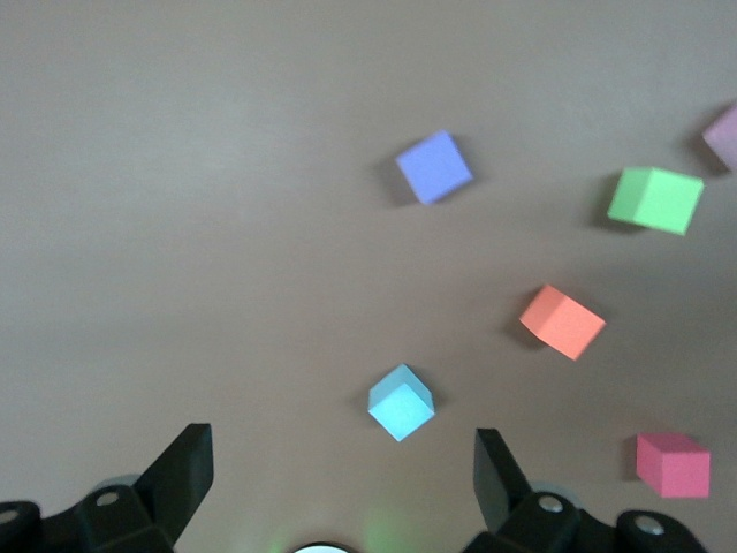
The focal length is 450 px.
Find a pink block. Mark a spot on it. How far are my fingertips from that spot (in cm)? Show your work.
Where the fingertips would meet: at (344, 450), depth ≈ 16.4 cm
Pink block: at (674, 466), depth ≈ 57.2 cm
Ahead = object depth - fingertip depth = 57.2 - 16.4 = 40.8 cm
Right of the fingertips ≈ 40.1 cm
Down from the fingertips ≈ 17.7 cm
Total distance = √(ahead² + right² + down²) = √(40.8² + 40.1² + 17.7²) = 59.9 cm
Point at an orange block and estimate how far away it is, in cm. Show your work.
Position in the image: (554, 317)
Opposite edges: (531, 302), (590, 341)
Apparent size = √((590 - 531)² + (341 - 302)²) = 71 px
Physical size ≈ 8.3 cm
Depth = focal length · physical size / apparent size = 450 · 8.3 / 71 = 52.6 cm
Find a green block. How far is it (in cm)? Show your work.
Position in the image: (656, 198)
Opposite edges: (649, 226), (662, 170)
Apparent size = √((662 - 649)² + (226 - 170)²) = 57 px
Physical size ≈ 6.1 cm
Depth = focal length · physical size / apparent size = 450 · 6.1 / 57 = 48.2 cm
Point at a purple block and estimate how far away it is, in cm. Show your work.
Position in the image: (433, 167)
Opposite edges: (420, 143), (449, 193)
Apparent size = √((449 - 420)² + (193 - 143)²) = 58 px
Physical size ≈ 6.3 cm
Depth = focal length · physical size / apparent size = 450 · 6.3 / 58 = 48.9 cm
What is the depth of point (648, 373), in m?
0.608
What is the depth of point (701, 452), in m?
0.577
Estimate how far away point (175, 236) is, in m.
0.574
